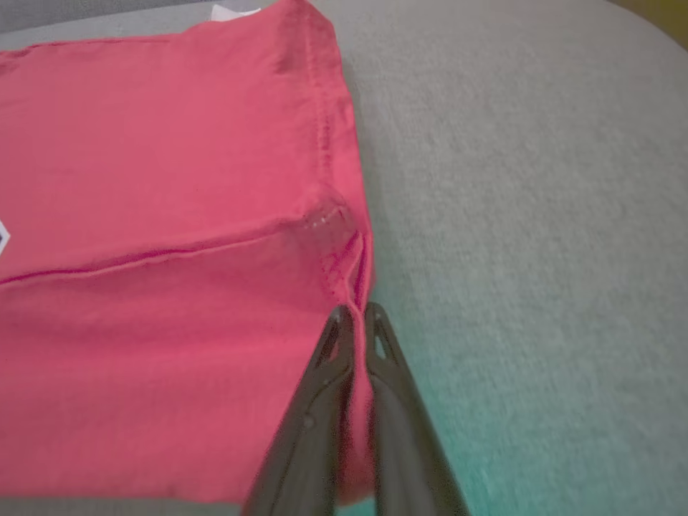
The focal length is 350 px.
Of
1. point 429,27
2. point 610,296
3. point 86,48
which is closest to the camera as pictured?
point 610,296

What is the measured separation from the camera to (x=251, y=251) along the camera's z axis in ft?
0.389

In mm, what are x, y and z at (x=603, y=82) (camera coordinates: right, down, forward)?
(153, -104, 208)

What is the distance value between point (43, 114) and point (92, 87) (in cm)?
2.7

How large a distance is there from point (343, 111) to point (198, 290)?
0.095m

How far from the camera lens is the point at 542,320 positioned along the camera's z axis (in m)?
0.129

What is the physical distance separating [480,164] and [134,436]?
17.3 cm

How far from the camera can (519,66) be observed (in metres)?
0.212

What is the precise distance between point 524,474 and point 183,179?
169 millimetres

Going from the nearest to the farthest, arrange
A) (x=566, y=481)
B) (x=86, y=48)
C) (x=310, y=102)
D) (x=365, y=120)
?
(x=566, y=481)
(x=310, y=102)
(x=365, y=120)
(x=86, y=48)

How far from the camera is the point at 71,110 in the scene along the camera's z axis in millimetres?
181

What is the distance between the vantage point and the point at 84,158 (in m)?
0.162

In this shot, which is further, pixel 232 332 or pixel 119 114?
pixel 119 114

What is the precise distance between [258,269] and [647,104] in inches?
9.37

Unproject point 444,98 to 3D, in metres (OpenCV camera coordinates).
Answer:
(0.053, -0.084, 0.192)

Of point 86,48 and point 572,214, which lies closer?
point 572,214

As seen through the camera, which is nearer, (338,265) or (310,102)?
(338,265)

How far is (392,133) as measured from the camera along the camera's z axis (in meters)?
0.177

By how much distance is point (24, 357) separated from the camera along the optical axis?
117 millimetres

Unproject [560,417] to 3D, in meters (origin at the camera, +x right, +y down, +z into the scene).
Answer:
(0.074, 0.054, 0.113)

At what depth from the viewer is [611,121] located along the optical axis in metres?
0.189

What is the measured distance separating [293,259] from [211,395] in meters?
0.050

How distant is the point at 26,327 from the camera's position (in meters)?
0.118
